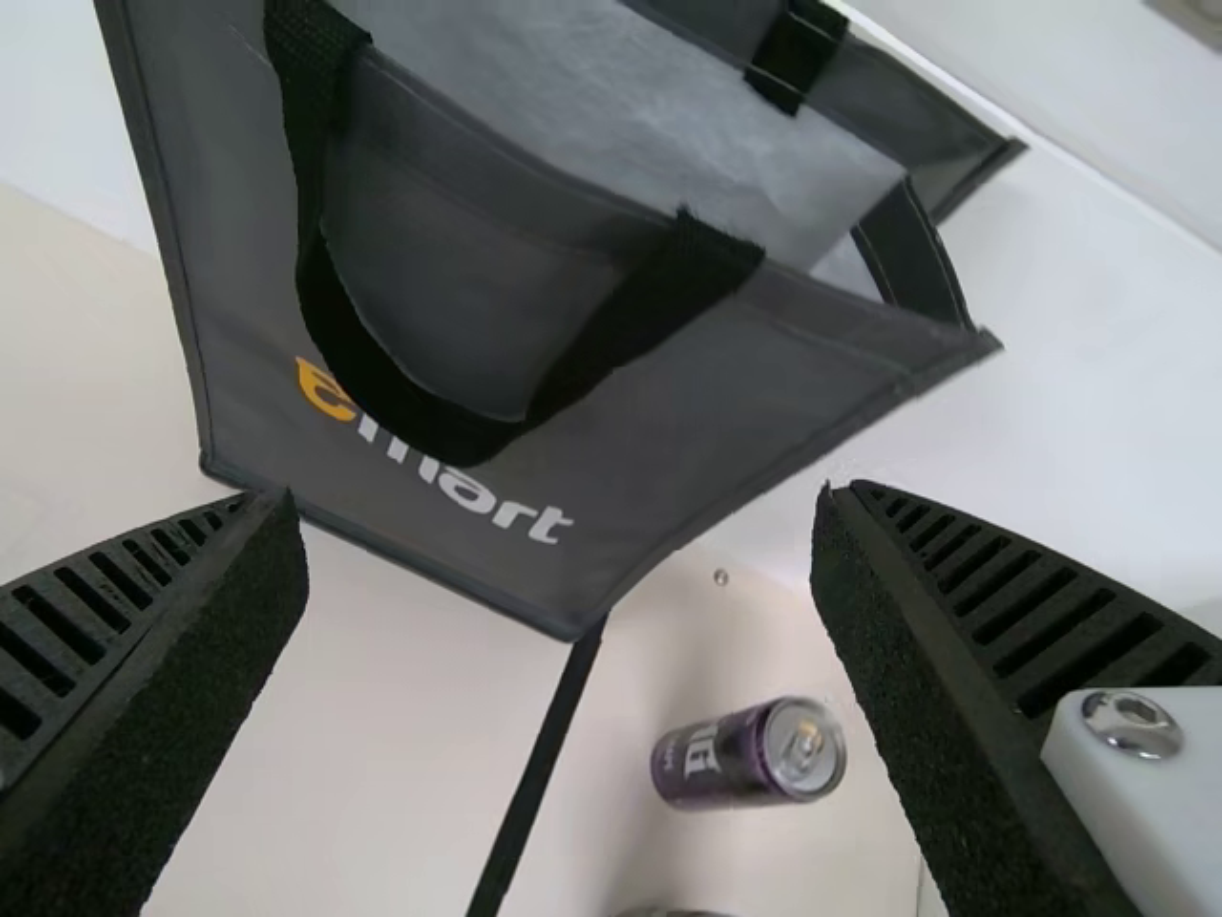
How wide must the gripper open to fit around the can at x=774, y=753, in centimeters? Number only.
5.6
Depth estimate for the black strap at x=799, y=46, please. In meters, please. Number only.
0.279
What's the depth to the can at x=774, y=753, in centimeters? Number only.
41.2
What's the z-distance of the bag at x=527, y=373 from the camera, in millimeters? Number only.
270
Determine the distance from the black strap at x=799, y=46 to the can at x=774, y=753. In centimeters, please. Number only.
34.5
